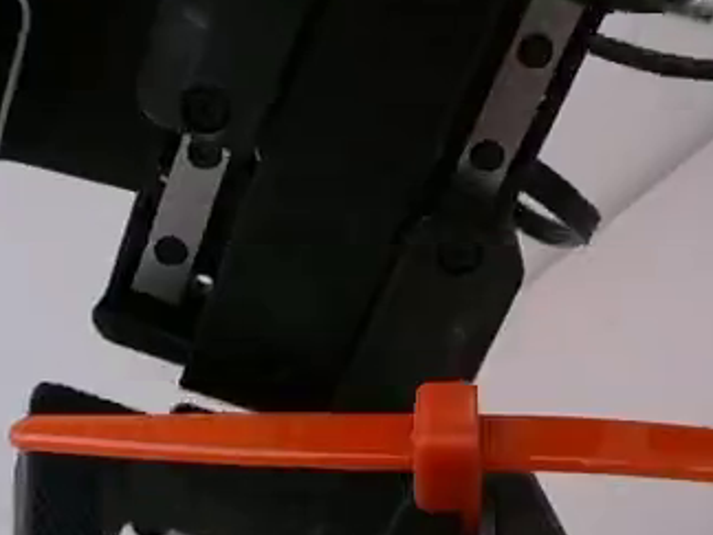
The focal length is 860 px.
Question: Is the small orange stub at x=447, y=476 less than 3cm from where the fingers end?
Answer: yes

